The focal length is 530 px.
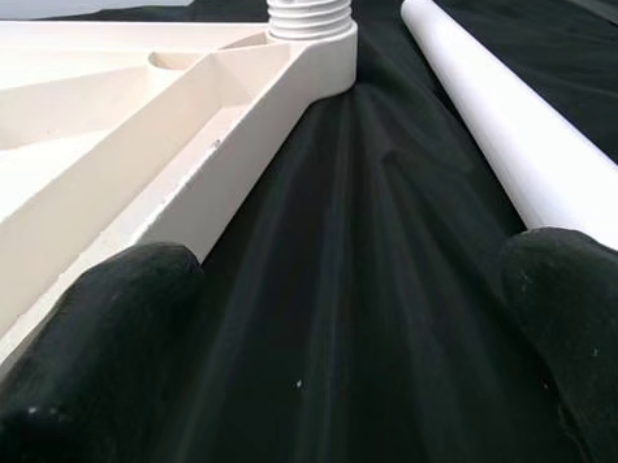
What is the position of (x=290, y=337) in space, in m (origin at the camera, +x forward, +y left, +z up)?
(0.140, 0.005, -0.028)

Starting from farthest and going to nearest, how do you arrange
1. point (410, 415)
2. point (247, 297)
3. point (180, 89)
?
point (180, 89), point (247, 297), point (410, 415)

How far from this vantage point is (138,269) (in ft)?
0.269

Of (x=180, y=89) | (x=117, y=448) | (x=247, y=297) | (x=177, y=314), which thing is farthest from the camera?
(x=180, y=89)

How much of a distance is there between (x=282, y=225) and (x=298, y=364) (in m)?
0.060

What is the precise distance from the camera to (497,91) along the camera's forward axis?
0.198m

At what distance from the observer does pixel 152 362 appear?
76 mm

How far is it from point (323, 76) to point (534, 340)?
0.197 m

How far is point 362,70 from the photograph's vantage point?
31.0cm

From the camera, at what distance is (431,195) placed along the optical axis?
7.29 inches

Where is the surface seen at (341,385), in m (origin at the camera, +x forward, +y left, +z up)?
(0.125, -0.008, -0.036)

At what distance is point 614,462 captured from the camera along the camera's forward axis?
0.232 ft

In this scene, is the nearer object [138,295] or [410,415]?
[138,295]

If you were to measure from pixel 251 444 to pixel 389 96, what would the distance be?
203 mm

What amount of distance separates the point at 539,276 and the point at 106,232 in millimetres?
133

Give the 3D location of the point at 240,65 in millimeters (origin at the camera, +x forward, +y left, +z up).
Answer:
(252, 34, 81)

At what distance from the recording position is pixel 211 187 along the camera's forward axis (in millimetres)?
155

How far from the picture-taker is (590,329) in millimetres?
74

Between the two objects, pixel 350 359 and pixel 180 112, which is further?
pixel 180 112

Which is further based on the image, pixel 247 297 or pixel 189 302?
pixel 247 297

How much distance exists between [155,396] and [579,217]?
10.8 centimetres

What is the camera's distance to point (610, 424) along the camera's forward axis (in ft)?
0.232
